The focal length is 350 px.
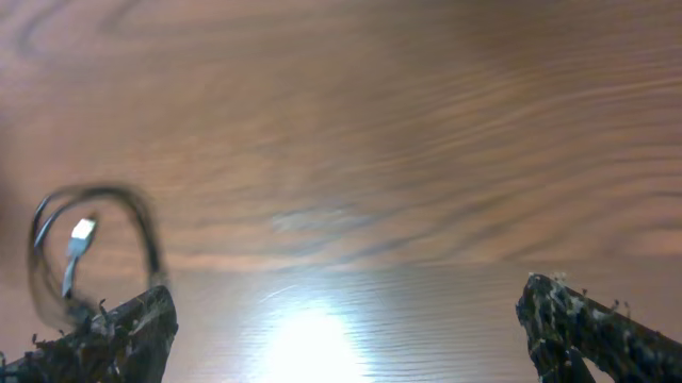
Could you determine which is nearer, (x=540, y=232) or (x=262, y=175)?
(x=540, y=232)

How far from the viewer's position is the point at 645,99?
243 mm

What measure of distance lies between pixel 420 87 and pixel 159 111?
23.6cm

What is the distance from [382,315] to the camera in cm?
28.4

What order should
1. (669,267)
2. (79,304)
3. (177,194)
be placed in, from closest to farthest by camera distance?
(669,267)
(177,194)
(79,304)

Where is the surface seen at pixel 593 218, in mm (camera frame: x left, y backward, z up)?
(-187, -251, -21)

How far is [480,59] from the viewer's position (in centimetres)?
26.4

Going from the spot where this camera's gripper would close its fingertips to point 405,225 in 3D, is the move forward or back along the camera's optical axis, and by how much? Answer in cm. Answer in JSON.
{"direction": "forward", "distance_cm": 18.3}

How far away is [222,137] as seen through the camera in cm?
30.8

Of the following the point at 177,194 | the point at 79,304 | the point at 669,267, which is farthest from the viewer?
the point at 79,304

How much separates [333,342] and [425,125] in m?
0.196

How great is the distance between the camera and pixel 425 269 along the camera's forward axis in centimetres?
27.6

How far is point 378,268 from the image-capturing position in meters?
0.283

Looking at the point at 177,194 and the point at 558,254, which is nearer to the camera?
the point at 558,254

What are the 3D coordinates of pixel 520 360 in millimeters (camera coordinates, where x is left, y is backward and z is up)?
(-141, -263, -131)

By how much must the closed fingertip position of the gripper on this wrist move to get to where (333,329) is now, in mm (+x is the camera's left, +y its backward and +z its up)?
(4, -197, -83)

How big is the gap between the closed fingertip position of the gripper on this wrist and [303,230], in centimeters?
20.2

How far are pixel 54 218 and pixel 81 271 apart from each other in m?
0.061

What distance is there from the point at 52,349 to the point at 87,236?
339 mm

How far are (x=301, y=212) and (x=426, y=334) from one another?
143 millimetres

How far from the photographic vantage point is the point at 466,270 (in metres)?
0.270

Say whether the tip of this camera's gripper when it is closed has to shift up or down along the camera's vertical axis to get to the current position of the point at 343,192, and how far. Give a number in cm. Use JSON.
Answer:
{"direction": "up", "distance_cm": 3.3}

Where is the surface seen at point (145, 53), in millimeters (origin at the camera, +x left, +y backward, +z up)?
(180, -321, 128)

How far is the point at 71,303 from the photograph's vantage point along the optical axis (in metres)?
0.345

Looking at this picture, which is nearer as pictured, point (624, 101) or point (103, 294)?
point (624, 101)

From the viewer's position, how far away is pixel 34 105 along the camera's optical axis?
1.139ft

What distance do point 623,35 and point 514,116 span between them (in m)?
0.091
